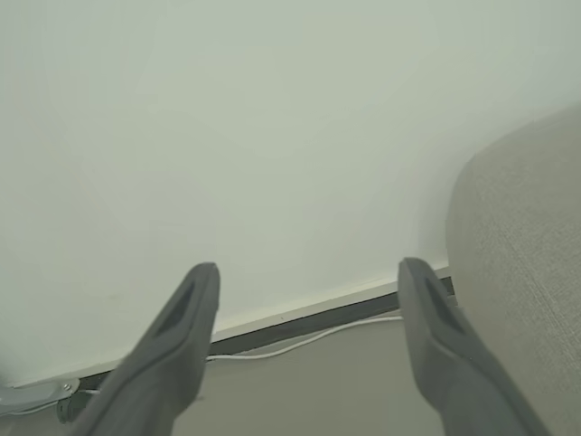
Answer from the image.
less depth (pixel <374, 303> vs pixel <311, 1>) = pixel <311, 1>
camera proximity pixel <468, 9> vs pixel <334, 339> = pixel <468, 9>
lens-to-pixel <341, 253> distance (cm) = 74.6
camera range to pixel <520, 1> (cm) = 52.5
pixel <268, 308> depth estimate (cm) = 81.9
